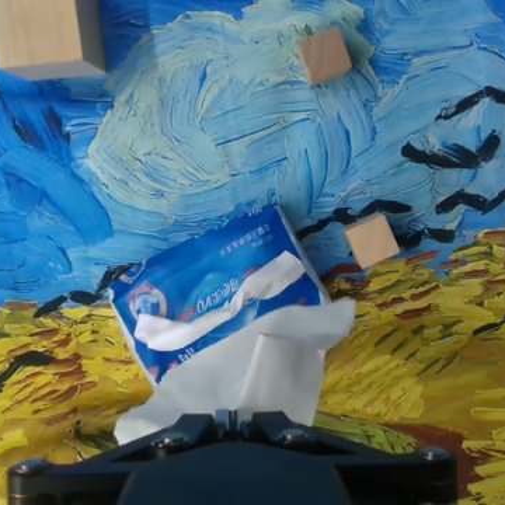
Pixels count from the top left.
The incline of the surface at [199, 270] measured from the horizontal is 28°.
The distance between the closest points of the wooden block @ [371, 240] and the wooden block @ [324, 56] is 0.099 m.
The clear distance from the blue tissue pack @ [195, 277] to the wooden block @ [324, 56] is 0.088 m.
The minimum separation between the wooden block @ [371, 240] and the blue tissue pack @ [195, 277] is 0.031 m.
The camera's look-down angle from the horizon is 83°.
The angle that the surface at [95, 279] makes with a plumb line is 90°.
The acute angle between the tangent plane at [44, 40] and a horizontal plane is 1°.
